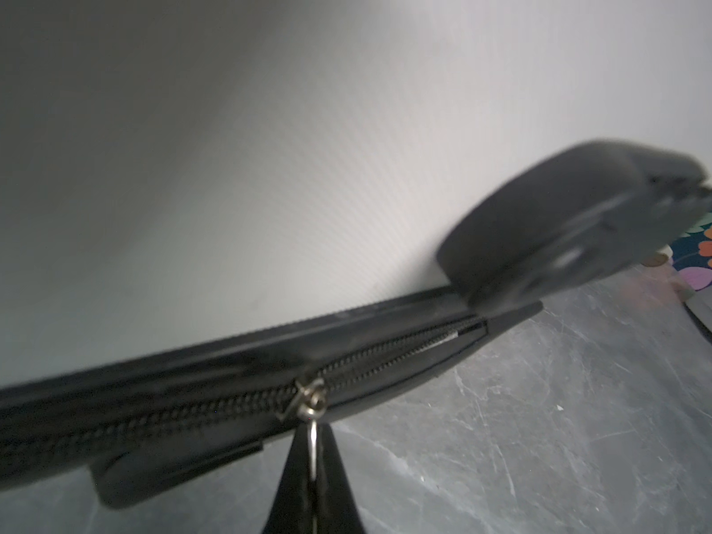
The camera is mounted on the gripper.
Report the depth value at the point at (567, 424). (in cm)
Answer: 25.2 centimetres
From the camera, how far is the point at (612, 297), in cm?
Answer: 40.1 centimetres
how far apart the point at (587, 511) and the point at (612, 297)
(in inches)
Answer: 10.4 inches
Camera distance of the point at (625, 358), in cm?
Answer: 33.9 centimetres
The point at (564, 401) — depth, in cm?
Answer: 26.5 centimetres
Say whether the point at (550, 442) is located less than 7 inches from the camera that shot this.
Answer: no
